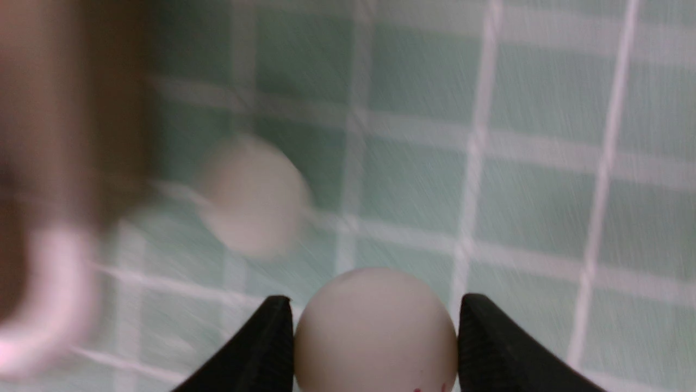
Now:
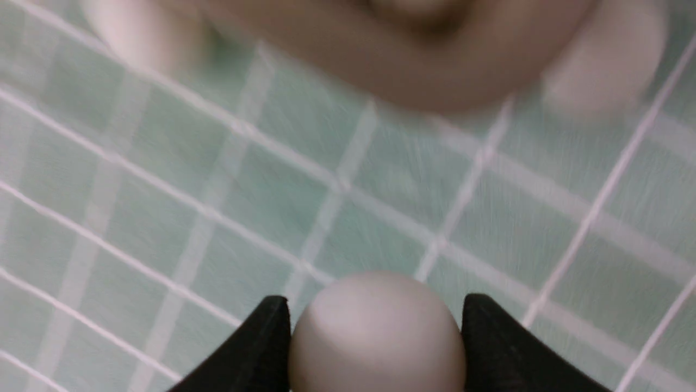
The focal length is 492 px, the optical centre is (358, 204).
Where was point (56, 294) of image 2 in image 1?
out of view
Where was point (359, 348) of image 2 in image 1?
moved
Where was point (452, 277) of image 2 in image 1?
[188, 365]
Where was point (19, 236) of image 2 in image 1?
out of view
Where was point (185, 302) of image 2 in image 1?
out of view
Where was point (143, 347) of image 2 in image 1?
out of view
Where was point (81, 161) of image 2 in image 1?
out of view
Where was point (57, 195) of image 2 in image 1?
out of view
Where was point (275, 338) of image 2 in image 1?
on the gripper
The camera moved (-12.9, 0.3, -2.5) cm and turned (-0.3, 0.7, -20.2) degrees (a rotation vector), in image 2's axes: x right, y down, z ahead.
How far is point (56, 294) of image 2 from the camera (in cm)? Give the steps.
Match in image 1: out of view, so can't triangulate
Depth by eye ~ 25.2 cm
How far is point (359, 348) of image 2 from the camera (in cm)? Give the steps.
Match in image 1: it moved, so can't triangulate
Depth by eye ~ 9.4 cm
